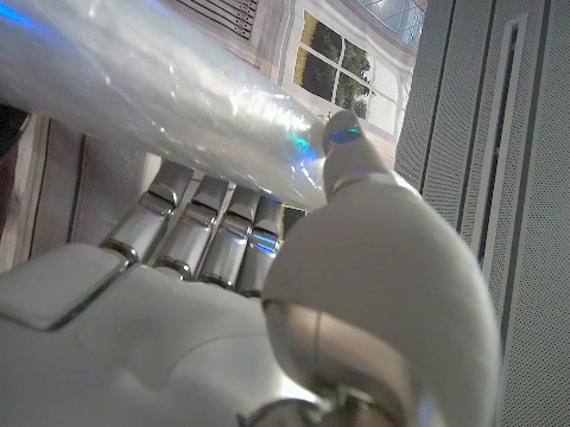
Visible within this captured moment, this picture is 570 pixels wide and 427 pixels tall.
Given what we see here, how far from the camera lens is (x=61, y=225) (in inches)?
14.84

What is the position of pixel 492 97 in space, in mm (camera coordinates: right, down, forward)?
(962, -504, 1407)

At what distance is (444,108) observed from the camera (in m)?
1.57

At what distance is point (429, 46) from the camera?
1.76 meters

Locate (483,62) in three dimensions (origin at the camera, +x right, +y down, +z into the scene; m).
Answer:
(0.975, -0.698, 1.485)

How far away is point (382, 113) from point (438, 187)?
33.35 inches

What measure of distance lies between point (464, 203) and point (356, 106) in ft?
3.01

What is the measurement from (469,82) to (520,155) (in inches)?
18.74

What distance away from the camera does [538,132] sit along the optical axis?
1.24m

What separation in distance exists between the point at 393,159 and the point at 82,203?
0.78 m

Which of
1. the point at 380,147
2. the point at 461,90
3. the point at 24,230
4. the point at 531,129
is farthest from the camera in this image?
the point at 461,90

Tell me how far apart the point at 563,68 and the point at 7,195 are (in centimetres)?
183.5

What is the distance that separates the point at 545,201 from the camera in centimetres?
115.4

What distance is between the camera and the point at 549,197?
1150 mm

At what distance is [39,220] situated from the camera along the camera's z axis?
0.36 m

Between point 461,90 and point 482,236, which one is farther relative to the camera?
point 461,90

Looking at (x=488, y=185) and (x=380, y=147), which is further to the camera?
(x=488, y=185)

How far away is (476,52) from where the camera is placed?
5.004ft

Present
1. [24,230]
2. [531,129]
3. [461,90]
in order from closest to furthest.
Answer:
[24,230], [531,129], [461,90]

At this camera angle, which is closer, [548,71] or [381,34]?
[381,34]

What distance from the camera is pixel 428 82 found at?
1693 millimetres

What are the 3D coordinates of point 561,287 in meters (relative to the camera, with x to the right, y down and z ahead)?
(0.945, 0.241, 1.052)

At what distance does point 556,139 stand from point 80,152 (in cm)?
159.8
